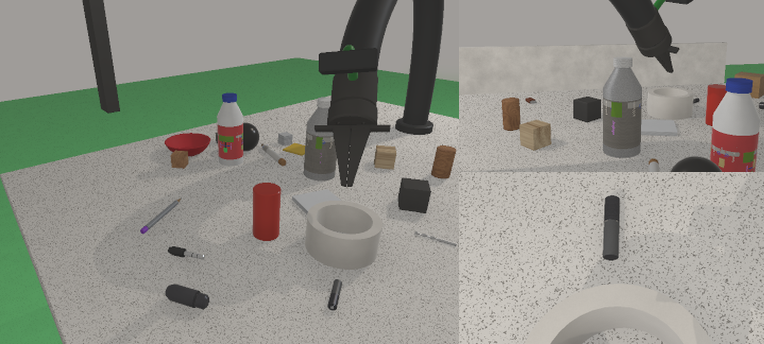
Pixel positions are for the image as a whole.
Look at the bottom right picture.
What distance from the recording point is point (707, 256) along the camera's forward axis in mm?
258

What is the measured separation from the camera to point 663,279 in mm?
254

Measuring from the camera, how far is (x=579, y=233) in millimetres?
274

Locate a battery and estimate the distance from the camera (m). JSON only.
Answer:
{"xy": [611, 228], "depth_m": 0.261}

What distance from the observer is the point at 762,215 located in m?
0.27

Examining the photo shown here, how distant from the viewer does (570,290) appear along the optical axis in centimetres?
25.8

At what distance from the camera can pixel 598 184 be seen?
0.943ft
